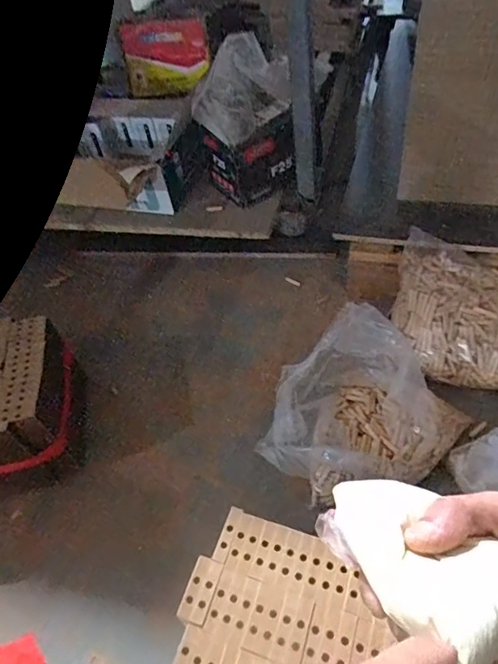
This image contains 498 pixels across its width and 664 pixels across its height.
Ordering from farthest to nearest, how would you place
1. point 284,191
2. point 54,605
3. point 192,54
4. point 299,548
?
point 192,54, point 284,191, point 54,605, point 299,548

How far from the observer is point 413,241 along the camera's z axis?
0.912 m

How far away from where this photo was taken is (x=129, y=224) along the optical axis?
1.042 metres

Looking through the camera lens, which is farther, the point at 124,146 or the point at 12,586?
the point at 124,146

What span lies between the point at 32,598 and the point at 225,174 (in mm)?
814

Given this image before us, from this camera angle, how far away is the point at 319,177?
1.061 metres

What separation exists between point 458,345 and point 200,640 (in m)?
0.587

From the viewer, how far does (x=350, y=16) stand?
4.538 ft

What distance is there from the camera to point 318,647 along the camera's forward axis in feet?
1.618

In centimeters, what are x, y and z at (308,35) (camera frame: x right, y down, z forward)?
(17.5, -87.6, 144.9)

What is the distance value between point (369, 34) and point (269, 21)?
0.996 ft

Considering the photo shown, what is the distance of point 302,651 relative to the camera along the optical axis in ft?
1.616

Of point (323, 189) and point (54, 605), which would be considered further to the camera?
point (323, 189)

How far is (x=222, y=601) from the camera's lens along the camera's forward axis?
531mm

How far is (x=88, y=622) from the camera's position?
2.314 ft

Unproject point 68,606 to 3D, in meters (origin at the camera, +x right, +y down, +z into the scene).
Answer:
(-0.264, 0.401, 0.719)

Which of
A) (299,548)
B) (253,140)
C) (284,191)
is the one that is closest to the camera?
(299,548)

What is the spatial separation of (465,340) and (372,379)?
0.550 feet

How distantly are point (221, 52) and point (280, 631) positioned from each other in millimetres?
843

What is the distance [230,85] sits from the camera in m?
0.854

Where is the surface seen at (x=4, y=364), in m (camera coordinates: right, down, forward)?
(-0.389, 0.052, 0.781)

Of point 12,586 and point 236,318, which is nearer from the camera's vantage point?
point 12,586

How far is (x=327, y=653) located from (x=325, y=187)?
867 mm
